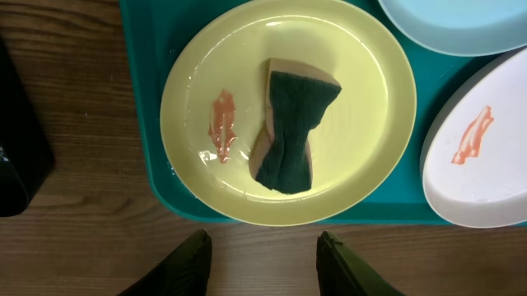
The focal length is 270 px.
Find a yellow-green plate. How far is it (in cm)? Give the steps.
Position in the image: (361, 107)
Opposite edges: (160, 113), (415, 113)
Size in the image = 415 - 160 = 255 px
Actual size ≈ 18.4 cm
Distance from the camera = focal length · actual size / size in the image = 270 · 18.4 / 255 = 19.5 cm
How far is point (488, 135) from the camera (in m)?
0.231
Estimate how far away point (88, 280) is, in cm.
30.5
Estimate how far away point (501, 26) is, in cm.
18.0
